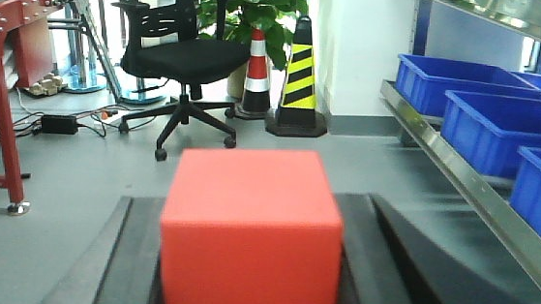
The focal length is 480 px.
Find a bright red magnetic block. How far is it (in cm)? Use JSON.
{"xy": [251, 224], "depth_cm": 7.9}
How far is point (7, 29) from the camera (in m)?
1.724
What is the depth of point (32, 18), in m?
1.908
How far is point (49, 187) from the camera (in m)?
2.039
